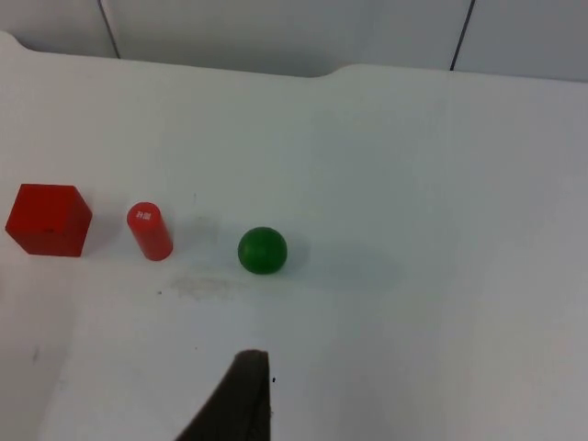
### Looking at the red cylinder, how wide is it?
1.1 in

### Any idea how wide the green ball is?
1.7 in

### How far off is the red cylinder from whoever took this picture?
18.9 in

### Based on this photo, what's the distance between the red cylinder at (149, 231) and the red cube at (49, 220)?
3.6 in

